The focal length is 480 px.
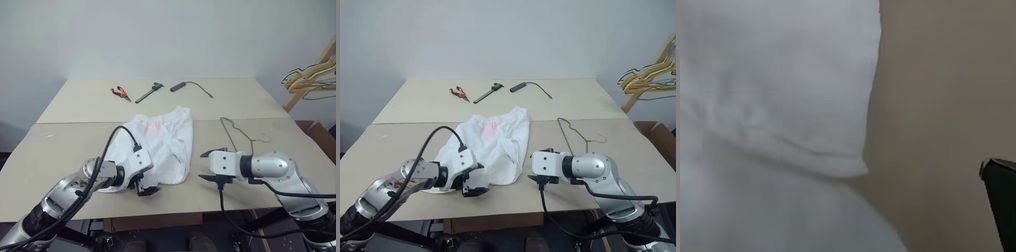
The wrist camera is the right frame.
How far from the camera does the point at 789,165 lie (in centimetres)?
13.7

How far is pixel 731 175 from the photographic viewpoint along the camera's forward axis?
0.439 ft

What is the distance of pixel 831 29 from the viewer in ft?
0.518

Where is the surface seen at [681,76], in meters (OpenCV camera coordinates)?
(-0.052, -0.016, 0.144)

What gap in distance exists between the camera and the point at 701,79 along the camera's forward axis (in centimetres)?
14.5

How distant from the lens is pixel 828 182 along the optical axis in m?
0.137

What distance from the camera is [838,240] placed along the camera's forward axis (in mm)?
130

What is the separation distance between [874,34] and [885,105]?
2.4cm

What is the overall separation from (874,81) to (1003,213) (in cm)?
6.9

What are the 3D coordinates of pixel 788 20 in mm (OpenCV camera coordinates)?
(-20, -35, 158)

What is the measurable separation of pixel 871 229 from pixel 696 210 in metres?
0.049

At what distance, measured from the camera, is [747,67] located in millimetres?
149

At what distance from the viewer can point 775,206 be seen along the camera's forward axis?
0.432 feet

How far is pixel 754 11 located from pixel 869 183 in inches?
2.71

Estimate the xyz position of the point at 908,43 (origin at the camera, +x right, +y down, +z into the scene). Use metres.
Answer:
(0.019, -0.027, 0.163)

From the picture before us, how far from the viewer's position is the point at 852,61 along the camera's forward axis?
15.3 centimetres

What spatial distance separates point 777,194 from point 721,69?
0.045 m
